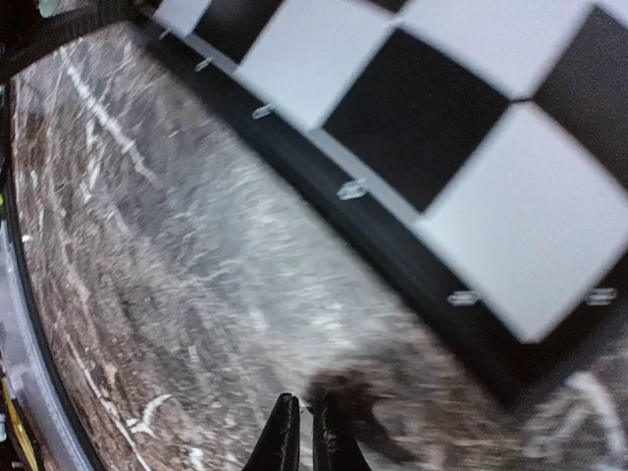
- Estimate how far from the lens point (196, 279) is. In centimetres, please. No need to be exact. Leave out the unit.
= 12
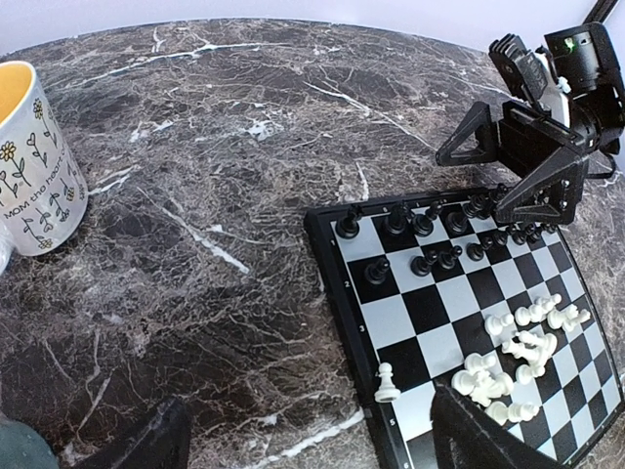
- Estimate how far from the lens point (117, 36) is. In centimetres, please. No need to be exact. Leave out the unit.
= 35
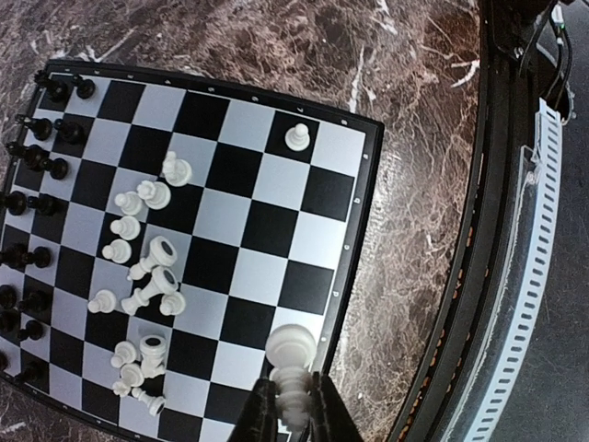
- Estimate how far from the lens point (18, 172) is. In centimetres, please. No need to be exact. Leave out the unit.
= 18
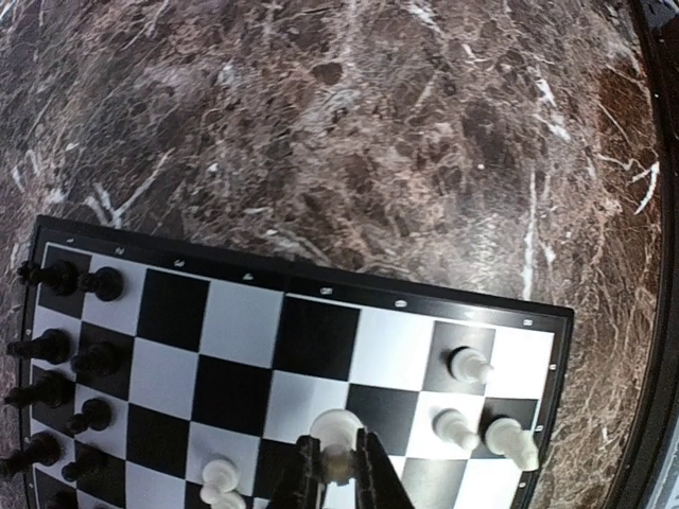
- Estimate how far from the lens point (623, 217) is. In centimetres, please. No need to be exact. Leave out the unit.
= 18
